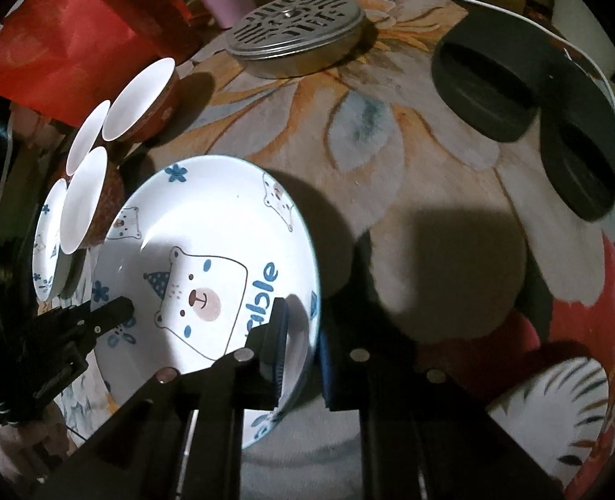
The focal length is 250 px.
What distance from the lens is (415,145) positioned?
15.5 cm

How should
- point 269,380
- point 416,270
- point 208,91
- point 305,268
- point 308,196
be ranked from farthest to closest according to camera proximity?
1. point 208,91
2. point 308,196
3. point 416,270
4. point 305,268
5. point 269,380

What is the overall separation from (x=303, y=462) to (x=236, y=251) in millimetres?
162

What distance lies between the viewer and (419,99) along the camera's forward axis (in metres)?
0.159

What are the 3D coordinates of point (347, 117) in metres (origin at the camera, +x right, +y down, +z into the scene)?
(0.031, -0.102, 0.171)

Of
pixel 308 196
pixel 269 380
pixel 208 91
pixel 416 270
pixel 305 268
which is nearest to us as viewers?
pixel 269 380

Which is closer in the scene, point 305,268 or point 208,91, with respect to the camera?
point 305,268

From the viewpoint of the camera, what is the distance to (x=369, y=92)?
17.0 cm

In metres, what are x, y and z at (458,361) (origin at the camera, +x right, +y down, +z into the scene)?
(0.096, 0.070, 0.124)

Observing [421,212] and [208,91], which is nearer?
[421,212]

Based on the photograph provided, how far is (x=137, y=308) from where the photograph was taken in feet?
0.538

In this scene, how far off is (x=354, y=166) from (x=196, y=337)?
0.165m

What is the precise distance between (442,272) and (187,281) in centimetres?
17.4

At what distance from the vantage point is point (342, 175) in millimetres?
164

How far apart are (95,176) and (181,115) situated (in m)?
0.127

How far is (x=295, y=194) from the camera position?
169 mm

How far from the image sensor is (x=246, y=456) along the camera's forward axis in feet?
0.463

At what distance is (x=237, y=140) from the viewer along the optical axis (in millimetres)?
192

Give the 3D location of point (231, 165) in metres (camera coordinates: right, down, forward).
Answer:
(-0.045, -0.050, 0.137)

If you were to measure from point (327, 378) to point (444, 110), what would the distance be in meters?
0.200

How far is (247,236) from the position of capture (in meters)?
0.153

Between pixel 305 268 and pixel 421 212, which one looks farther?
pixel 421 212

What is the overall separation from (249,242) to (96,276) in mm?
137
